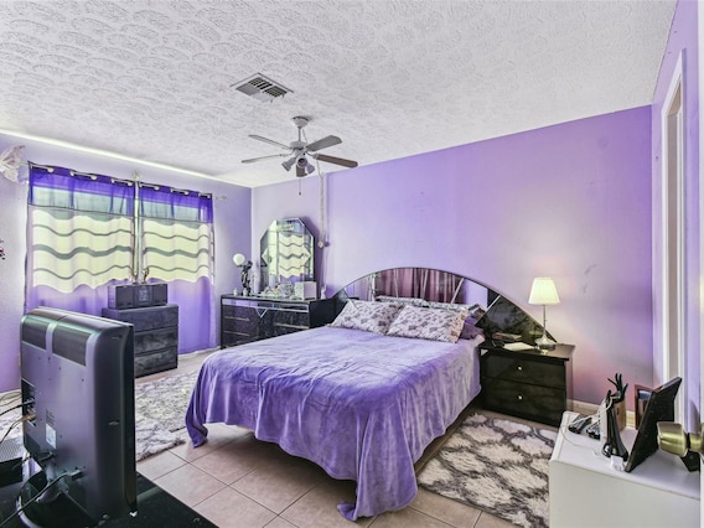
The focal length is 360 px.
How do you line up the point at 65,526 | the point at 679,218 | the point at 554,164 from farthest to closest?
the point at 554,164 > the point at 679,218 > the point at 65,526

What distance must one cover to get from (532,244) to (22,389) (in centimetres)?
356

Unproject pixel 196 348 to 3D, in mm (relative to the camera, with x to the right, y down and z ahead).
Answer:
(-2208, 1211, 5236)

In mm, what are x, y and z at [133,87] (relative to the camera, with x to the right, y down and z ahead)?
(-1566, -1269, 2656)

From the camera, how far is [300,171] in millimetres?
3227

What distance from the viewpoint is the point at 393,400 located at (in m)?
1.97

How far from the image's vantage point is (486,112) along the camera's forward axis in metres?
2.98

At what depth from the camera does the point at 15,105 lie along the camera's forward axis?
2995 millimetres

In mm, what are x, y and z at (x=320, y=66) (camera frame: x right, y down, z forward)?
(-200, -1277, 2340)

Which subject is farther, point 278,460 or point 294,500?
point 278,460

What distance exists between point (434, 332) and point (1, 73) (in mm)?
3689

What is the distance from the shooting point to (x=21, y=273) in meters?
3.75

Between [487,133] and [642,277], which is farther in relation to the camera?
[487,133]

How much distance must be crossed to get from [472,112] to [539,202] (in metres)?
1.09

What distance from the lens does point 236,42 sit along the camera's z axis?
2.11 m

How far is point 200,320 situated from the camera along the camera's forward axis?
5293 mm

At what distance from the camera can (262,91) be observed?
264 cm

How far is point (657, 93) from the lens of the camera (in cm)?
246

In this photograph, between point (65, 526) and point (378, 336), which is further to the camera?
point (378, 336)

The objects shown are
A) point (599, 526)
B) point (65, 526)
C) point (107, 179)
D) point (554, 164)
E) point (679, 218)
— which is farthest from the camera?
point (107, 179)

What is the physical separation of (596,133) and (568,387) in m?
2.18

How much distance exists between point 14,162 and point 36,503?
3.63m

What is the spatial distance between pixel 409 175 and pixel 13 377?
4584 mm
